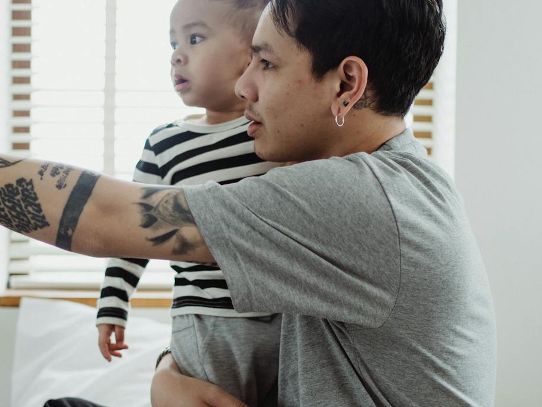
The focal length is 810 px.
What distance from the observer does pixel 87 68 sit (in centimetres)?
219

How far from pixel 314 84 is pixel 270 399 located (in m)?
0.46

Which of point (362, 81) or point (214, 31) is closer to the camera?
point (362, 81)

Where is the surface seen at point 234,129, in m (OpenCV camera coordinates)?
(-0.06, -0.12, 1.31)

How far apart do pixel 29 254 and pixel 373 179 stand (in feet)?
4.69

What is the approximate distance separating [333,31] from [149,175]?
494 mm

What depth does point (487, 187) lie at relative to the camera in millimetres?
2084

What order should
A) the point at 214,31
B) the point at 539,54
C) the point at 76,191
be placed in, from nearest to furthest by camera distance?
the point at 76,191 < the point at 214,31 < the point at 539,54

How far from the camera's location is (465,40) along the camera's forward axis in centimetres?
209

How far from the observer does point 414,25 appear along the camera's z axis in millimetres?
1067

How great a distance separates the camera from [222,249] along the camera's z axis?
2.98ft

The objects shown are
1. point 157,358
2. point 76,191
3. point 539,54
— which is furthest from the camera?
point 539,54

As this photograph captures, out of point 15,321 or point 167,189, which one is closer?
point 167,189

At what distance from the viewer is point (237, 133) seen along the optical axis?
4.27ft

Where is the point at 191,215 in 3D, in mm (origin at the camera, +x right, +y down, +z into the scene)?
(-91, 14, 922)

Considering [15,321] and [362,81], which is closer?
[362,81]

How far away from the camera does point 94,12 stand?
86.0 inches

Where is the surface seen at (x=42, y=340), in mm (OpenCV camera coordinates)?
(-557, 334, 1926)

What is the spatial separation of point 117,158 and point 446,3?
3.11ft

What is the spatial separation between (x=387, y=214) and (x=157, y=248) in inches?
10.3

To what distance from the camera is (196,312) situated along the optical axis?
3.99ft

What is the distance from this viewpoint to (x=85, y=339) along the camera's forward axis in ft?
6.24

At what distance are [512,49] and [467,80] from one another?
0.13 m
